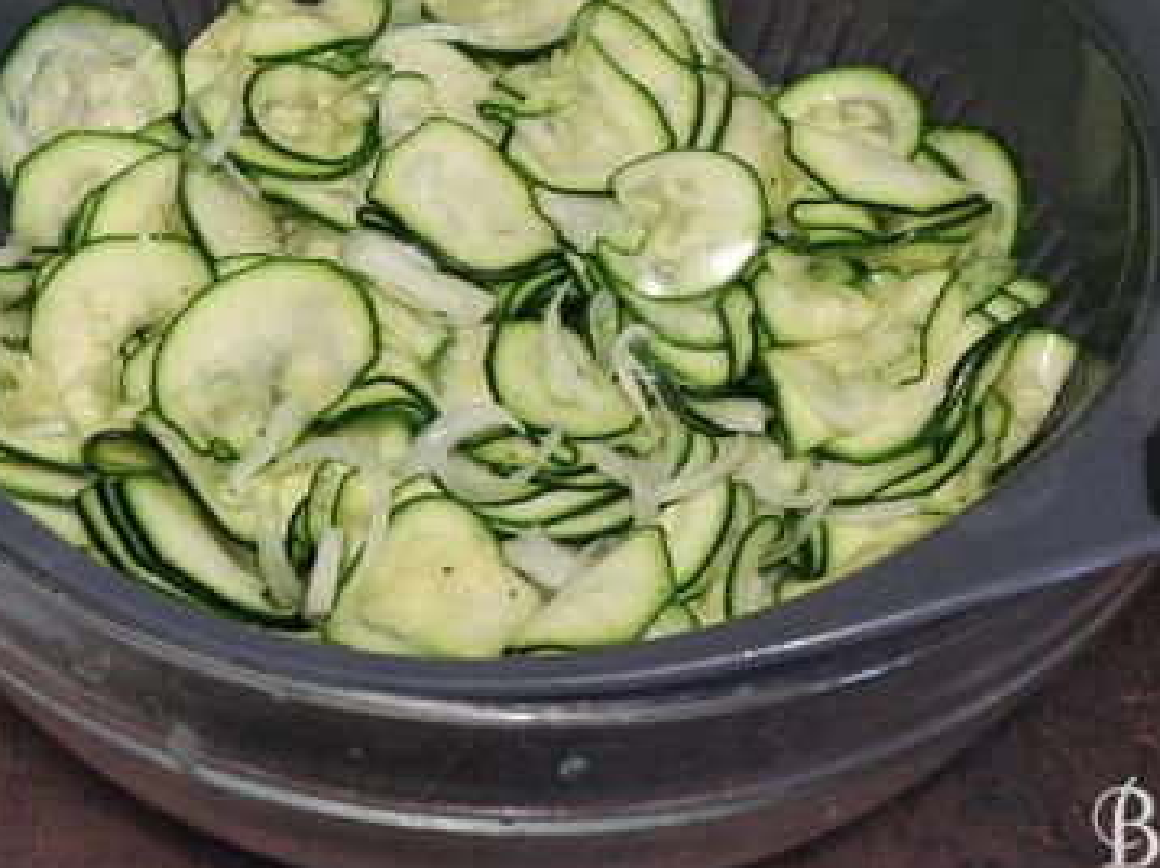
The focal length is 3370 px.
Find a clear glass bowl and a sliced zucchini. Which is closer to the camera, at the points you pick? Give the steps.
Clear glass bowl: pixel (464, 749), depth: about 58.7 cm
Sliced zucchini: pixel (264, 354), depth: about 67.6 cm
Comparison: 58.7 < 67.6
Answer: clear glass bowl
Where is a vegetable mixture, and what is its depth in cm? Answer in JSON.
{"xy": [487, 312], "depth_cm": 70.9}
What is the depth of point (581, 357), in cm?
69.8
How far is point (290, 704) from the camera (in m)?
0.583
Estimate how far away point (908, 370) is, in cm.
70.0
